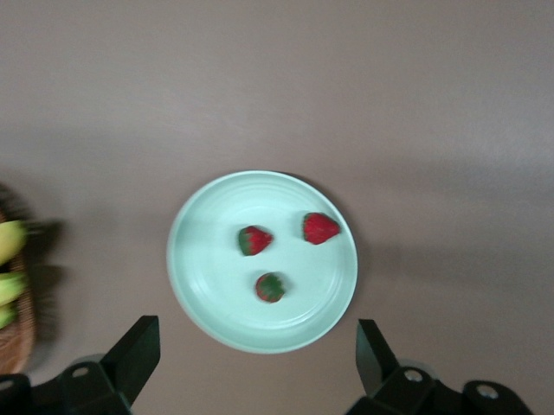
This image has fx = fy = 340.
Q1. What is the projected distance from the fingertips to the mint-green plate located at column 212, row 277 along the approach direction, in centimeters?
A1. roughly 21 centimeters

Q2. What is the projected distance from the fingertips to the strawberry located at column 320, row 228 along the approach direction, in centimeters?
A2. roughly 17 centimeters

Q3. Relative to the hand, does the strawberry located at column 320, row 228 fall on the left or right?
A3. right

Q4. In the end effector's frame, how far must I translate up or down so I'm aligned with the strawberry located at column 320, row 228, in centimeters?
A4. up by 3 centimeters

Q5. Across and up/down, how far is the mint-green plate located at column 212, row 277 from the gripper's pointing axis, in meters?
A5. left by 0.07 meters / down by 0.03 meters

